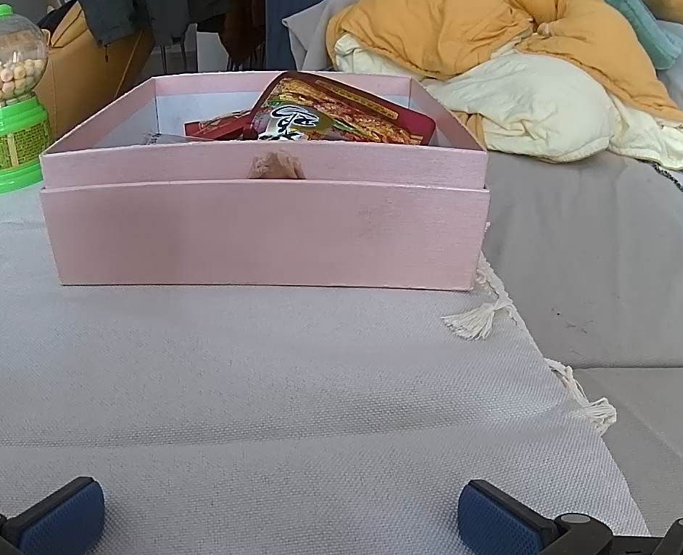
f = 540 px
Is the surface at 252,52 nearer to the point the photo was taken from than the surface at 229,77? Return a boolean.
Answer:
False
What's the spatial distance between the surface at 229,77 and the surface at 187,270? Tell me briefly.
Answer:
approx 20.7 cm
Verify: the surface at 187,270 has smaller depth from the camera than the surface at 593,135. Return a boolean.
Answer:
True
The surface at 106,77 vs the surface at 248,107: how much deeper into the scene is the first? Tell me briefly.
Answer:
Around 99.4 cm deeper.
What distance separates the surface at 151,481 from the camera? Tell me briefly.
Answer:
About 14.6 cm.
